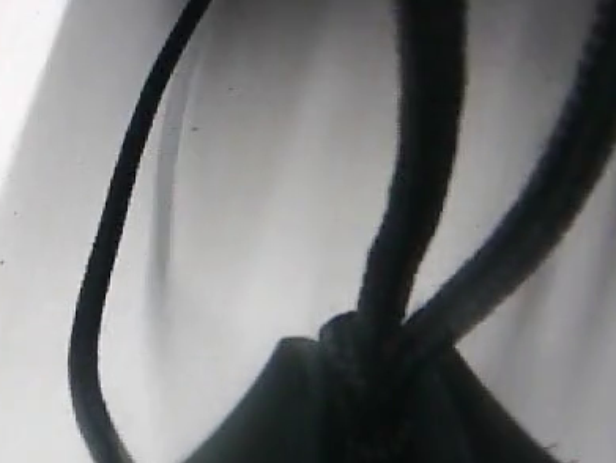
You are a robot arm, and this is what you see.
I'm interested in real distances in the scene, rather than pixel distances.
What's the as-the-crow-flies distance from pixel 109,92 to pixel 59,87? 20mm
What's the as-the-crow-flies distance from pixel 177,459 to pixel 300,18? 145mm
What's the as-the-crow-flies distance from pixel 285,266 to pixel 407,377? 135mm
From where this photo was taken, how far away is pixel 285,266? 242mm
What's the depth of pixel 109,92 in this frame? 276mm
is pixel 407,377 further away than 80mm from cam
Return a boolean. true
